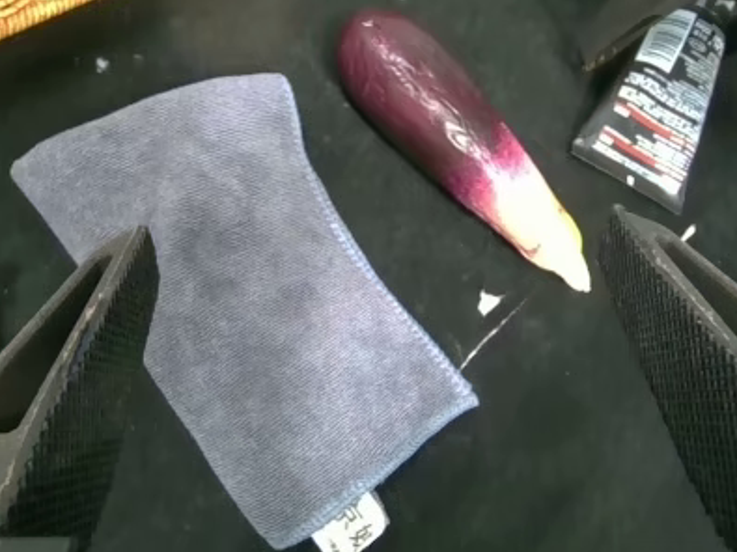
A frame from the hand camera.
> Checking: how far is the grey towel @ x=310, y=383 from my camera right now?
22.3 centimeters or so.
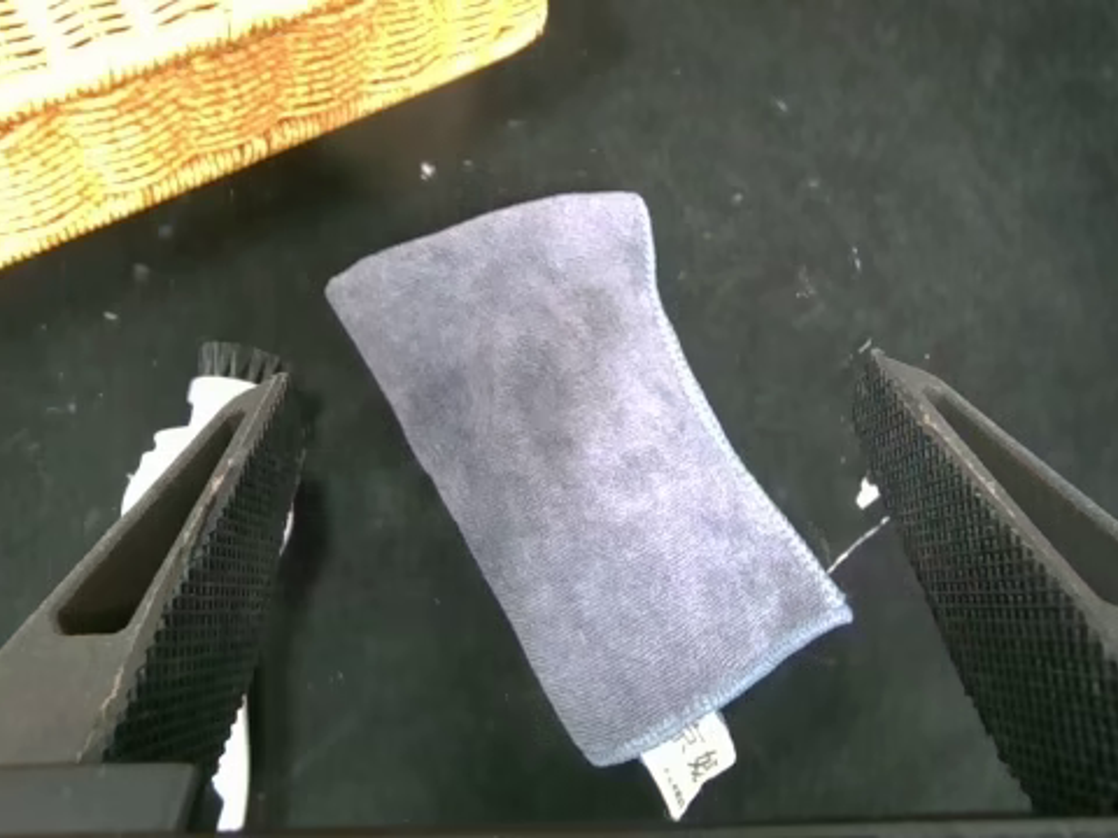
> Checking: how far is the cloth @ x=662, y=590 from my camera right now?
22.7 centimeters or so.
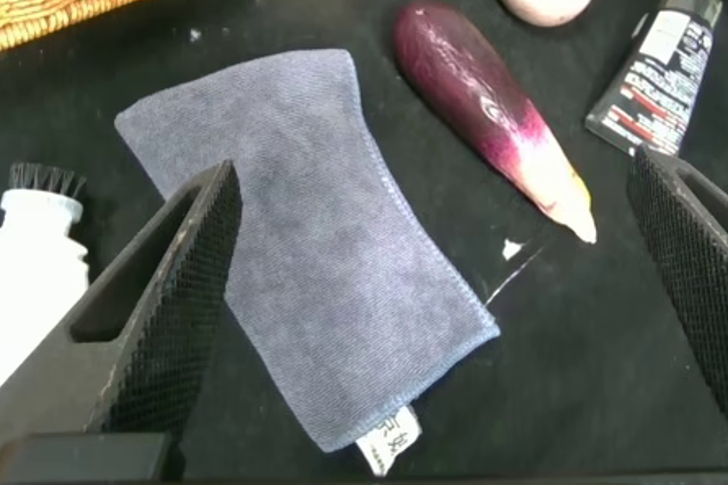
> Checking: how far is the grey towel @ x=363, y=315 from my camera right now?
23.1 centimeters or so.
